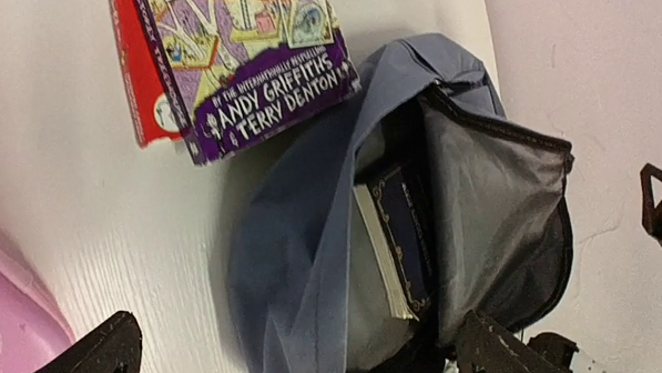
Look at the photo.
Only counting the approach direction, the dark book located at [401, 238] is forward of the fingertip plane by eight inches.
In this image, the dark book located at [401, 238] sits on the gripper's right.
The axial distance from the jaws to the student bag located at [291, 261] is four inches.
